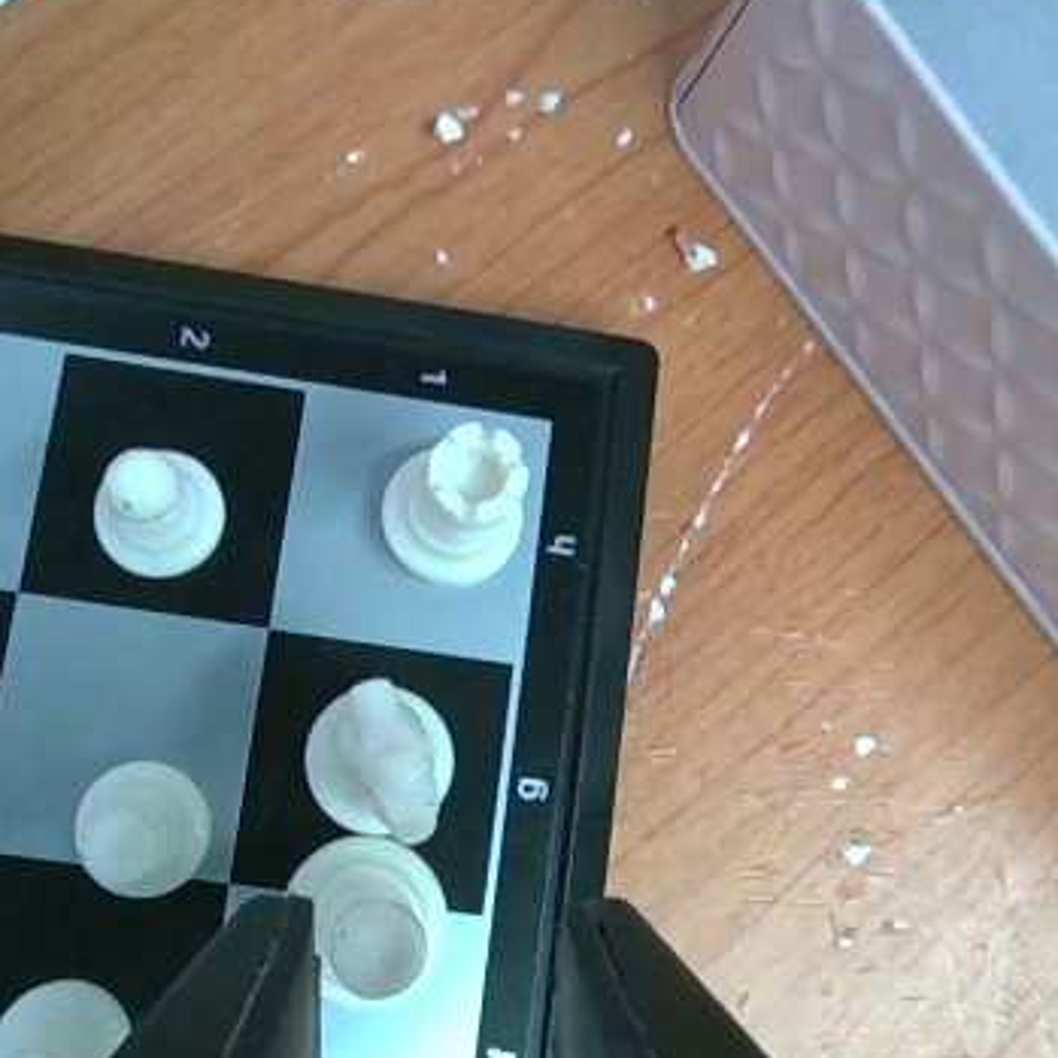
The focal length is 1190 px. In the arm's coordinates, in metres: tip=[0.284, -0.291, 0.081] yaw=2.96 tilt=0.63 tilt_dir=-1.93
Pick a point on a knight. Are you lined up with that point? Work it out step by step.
Knight: at (377, 756)
Where the gripper would land if lowered straight down: (397, 918)
Gap right in the picture ~ -0.003 m
Gap up in the picture ~ 0.018 m
Picture right, in the arm's axes = (cos(yaw), sin(yaw)) = (cos(2.96), sin(2.96)) = (-0.984, 0.181)
Picture up, in the arm's axes = (-sin(yaw), cos(yaw)) = (-0.181, -0.984)
Move = gap right * picture right + gap up * picture up = -0.003 * (-0.984, 0.181) + 0.018 * (-0.181, -0.984) = (0.000, -0.018) m
Target = tip + move = (0.284, -0.291) + (0.000, -0.018) = (0.284, -0.309) m
Distance to move = sqrt(0.000**2 + (-0.018)**2) = 0.018 m
Lined up (within 0.02 m)? 0.018 < 0.02, so yes
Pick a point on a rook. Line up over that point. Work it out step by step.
Rook: at (465, 492)
Where the gripper would land if lowered straight down: (397, 918)
Gap right in the picture ~ 0.006 m
Gap up in the picture ~ 0.046 m
Picture right, in the arm's axes = (cos(yaw), sin(yaw)) = (cos(2.96), sin(2.96)) = (-0.984, 0.181)
Picture up, in the arm's axes = (-sin(yaw), cos(yaw)) = (-0.181, -0.984)
Move = gap right * picture right + gap up * picture up = 0.006 * (-0.984, 0.181) + 0.046 * (-0.181, -0.984) = (-0.014, -0.044) m
Target = tip + move = (0.284, -0.291) + (-0.014, -0.044) = (0.270, -0.335) m
Distance to move = sqrt((-0.014)**2 + (-0.044)**2) = 0.046 m
Lined up before the move (within 0.02 m)? 0.046 >= 0.02, so no
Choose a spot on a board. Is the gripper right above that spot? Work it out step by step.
Board: at (577, 604)
Where the gripper would land if lowered straight down: (397, 918)
Gap right in the picture ~ 0.025 m
Gap up in the picture ~ 0.038 m
Picture right, in the arm's axes = (cos(yaw), sin(yaw)) = (cos(2.96), sin(2.96)) = (-0.984, 0.181)
Picture up, in the arm's axes = (-sin(yaw), cos(yaw)) = (-0.181, -0.984)
Move = gap right * picture right + gap up * picture up = 0.025 * (-0.984, 0.181) + 0.038 * (-0.181, -0.984) = (-0.031, -0.033) m
Target = tip + move = (0.284, -0.291) + (-0.031, -0.033) = (0.253, -0.324) m
Distance to move = sqrt((-0.031)**2 + (-0.033)**2) = 0.045 m
Lined up (within 0.02 m)? 0.045 >= 0.02, so no
